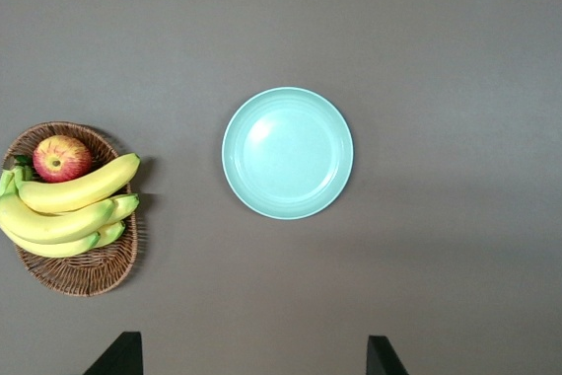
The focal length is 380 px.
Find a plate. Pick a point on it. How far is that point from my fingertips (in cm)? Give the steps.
Where the fingertips would meet: at (255, 357), depth ≈ 16.4 cm
Plate: at (288, 141), depth ≈ 59.5 cm
Forward = object depth - fingertip depth = 59.5 - 16.4 = 43.1 cm
Right of the fingertips ≈ 2.5 cm
Down from the fingertips ≈ -17.2 cm
Straight-line distance = √(forward² + right² + down²) = √(43.1² + 2.5² + (-17.2)²) = 46.5 cm
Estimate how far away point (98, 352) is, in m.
0.680
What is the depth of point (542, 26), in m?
0.556
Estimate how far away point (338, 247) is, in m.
0.628
